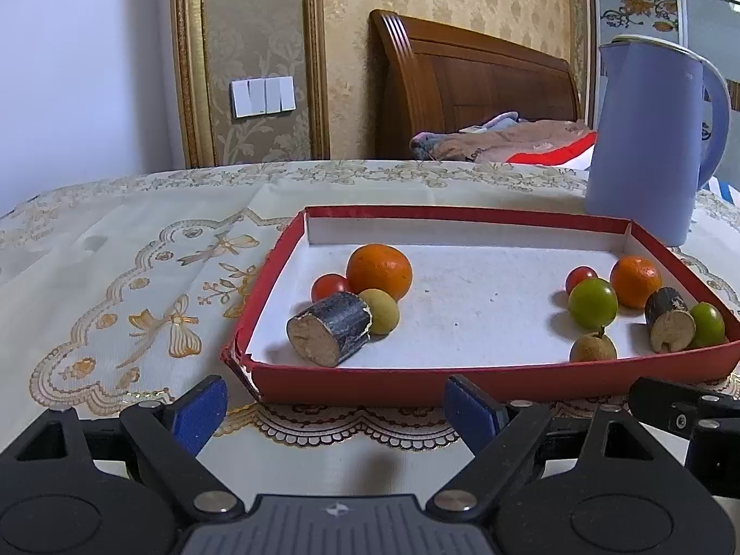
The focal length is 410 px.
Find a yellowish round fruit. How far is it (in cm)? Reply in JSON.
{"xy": [383, 307], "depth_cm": 23.4}
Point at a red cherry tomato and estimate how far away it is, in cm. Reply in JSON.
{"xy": [329, 280], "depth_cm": 26.0}
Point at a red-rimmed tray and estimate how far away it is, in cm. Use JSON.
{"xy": [483, 312], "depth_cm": 26.2}
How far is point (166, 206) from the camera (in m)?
0.479
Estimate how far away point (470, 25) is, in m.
1.402
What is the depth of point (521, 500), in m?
0.054
